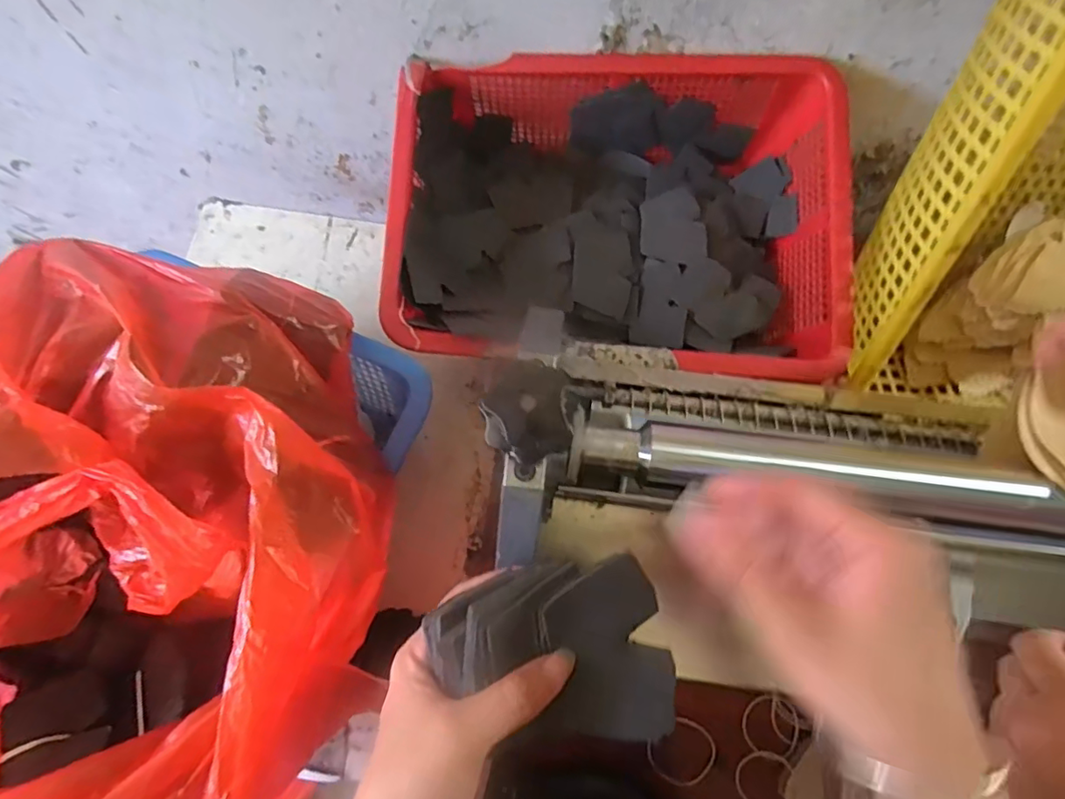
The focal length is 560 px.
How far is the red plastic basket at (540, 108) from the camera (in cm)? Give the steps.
Edges: (384, 220), (853, 220)
True size ≈ 43.3 cm
Size in the image = 853 - 384 = 469 px
Depth = focal length × true size / size in the image = 560 × 43.3 / 469 = 51.7 cm
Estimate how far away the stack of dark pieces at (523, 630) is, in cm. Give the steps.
Edges: (426, 661), (674, 663)
True size ≈ 11.1 cm
Size in the image = √((674 - 426)² + (663 - 661)²) = 248 px
Depth = focal length × true size / size in the image = 560 × 11.1 / 248 = 25.1 cm
